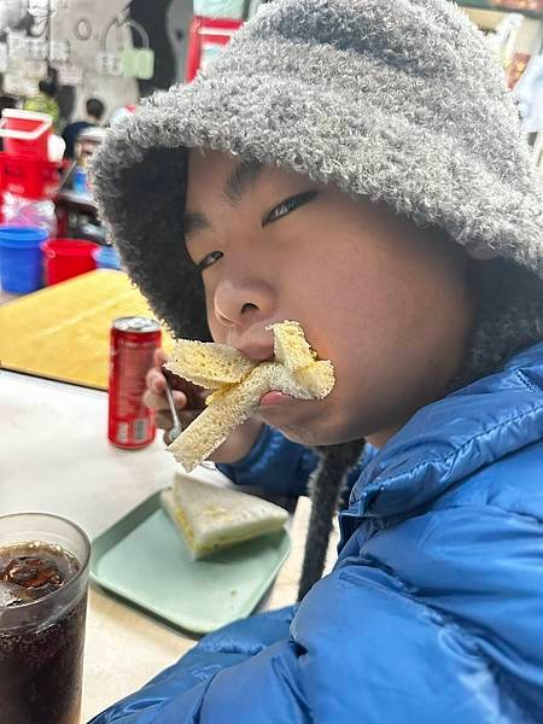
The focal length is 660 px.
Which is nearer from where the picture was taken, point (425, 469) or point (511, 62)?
point (425, 469)

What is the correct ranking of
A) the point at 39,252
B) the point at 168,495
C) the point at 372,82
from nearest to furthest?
1. the point at 372,82
2. the point at 168,495
3. the point at 39,252

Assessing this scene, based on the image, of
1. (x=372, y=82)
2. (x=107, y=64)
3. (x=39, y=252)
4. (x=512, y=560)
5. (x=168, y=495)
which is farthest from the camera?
(x=107, y=64)

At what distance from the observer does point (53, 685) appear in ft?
1.71

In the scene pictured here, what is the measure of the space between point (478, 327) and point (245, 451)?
1.44 feet

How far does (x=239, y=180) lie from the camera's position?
1.81ft

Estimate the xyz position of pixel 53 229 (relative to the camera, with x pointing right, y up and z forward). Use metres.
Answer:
(-0.79, 0.48, 2.41)

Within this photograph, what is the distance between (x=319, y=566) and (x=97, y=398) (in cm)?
59

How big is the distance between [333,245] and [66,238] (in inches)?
86.4

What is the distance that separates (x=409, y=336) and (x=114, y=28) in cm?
255

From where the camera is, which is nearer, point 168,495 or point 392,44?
point 392,44

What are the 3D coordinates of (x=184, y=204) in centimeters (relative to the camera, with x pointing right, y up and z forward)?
(-9, 17, 72)

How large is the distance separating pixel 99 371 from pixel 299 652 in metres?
0.96

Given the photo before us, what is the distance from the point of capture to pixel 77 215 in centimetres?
253

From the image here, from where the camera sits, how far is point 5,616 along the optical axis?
47 centimetres

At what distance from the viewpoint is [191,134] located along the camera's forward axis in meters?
0.53

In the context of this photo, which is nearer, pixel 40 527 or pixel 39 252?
pixel 40 527

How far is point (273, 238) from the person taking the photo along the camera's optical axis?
1.79 ft

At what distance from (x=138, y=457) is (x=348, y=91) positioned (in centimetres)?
65

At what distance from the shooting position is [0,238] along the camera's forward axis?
191cm

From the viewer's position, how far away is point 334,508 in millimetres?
798

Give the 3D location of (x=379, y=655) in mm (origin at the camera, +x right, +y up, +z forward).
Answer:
(59, -159, 359)

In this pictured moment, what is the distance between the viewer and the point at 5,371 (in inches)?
49.6
